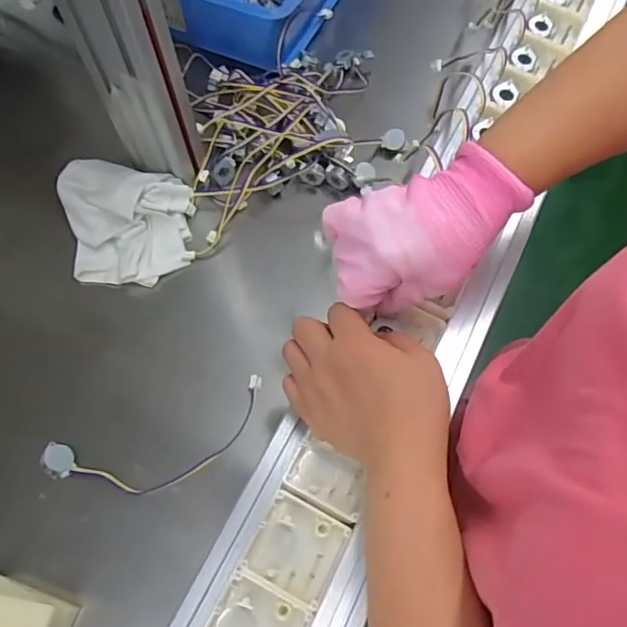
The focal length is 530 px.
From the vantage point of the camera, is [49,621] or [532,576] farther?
[49,621]

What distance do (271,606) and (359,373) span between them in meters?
0.147

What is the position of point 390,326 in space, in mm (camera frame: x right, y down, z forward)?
(55, 9, 376)

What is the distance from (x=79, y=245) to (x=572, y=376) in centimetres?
50.3

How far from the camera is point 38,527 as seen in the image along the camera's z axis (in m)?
0.499

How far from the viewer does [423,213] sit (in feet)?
1.038

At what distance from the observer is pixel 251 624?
307 mm

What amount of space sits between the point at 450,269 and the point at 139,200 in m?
0.366

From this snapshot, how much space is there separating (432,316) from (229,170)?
330 mm

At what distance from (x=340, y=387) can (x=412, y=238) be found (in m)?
0.098

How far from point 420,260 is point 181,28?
565 mm

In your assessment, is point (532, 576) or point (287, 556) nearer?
point (532, 576)

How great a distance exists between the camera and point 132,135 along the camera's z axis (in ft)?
1.843

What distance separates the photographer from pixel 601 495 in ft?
0.640

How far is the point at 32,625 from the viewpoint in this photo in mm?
379

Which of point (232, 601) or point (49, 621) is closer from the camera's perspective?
point (232, 601)

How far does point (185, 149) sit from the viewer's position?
0.556 metres

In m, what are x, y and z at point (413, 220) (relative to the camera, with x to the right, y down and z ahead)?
(0.060, -0.056, 0.316)

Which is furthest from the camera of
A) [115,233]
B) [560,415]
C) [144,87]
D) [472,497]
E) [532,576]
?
[115,233]

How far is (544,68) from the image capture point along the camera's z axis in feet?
1.591

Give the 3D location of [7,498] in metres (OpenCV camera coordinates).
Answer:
(-0.291, 0.176, 0.502)

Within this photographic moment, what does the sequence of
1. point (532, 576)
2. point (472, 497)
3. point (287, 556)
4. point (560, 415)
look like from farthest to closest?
point (287, 556) → point (472, 497) → point (560, 415) → point (532, 576)

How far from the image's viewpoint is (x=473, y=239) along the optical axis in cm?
31.5
